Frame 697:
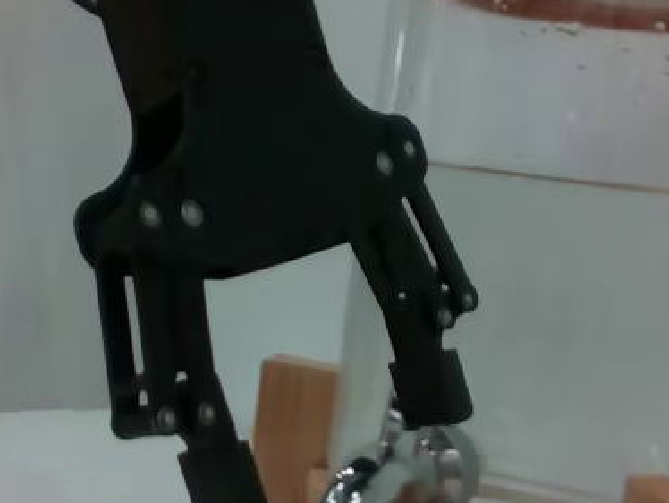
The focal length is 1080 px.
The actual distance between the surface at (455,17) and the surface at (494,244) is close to 7 centimetres.
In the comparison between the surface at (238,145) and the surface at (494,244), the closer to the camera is the surface at (238,145).
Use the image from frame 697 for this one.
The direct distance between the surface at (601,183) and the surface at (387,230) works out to 8 centimetres.
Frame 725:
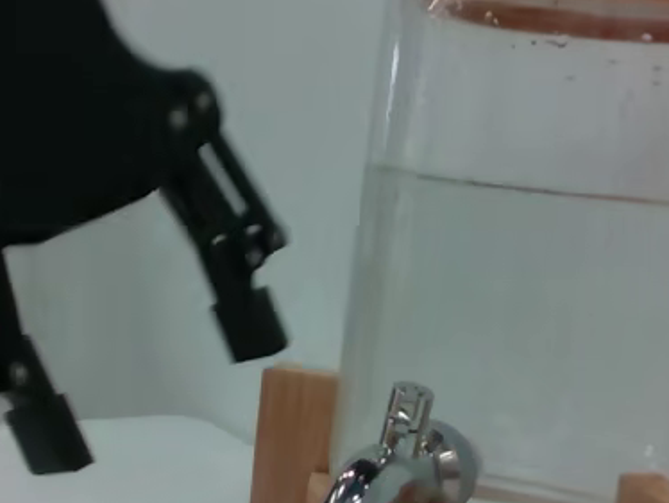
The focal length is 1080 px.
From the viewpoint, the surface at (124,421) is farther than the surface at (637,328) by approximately 47 centimetres.
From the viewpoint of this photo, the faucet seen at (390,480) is 34 centimetres away.
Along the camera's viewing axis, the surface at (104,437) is 78 centimetres out.
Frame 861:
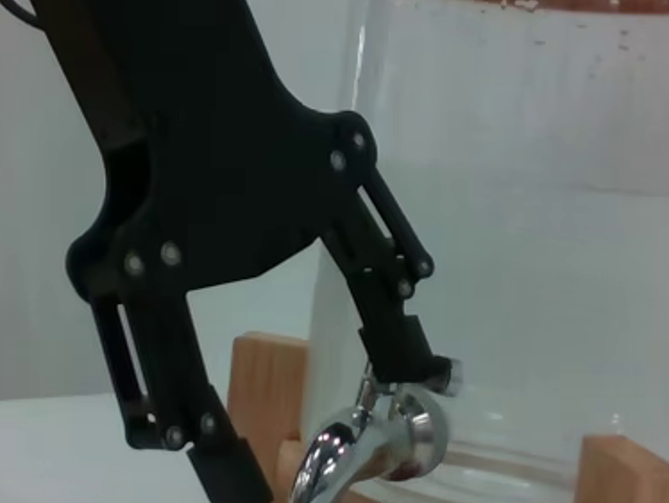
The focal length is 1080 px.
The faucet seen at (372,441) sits 35 centimetres from the camera.
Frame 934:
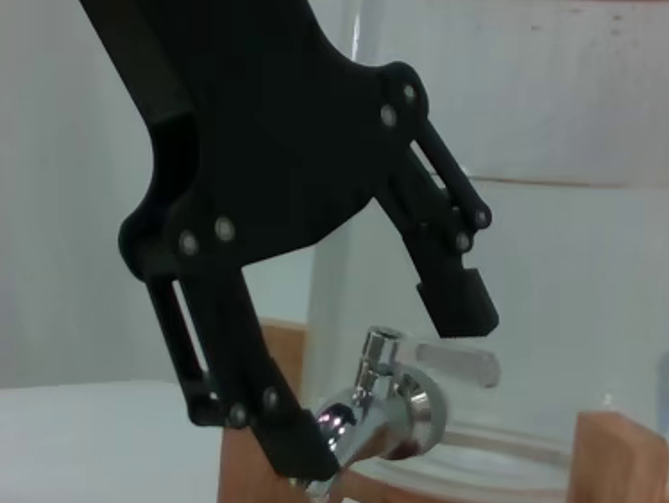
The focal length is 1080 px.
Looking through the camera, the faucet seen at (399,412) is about 36 centimetres away.
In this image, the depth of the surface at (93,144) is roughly 93 centimetres.
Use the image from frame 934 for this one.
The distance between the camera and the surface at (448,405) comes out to 38 centimetres.
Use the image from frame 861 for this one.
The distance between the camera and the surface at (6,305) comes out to 105 centimetres.
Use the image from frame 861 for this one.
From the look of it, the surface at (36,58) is 100 centimetres from the camera.
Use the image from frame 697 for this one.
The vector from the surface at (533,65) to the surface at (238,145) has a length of 12 centimetres.
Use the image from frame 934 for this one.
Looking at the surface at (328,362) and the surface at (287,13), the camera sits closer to the surface at (287,13).
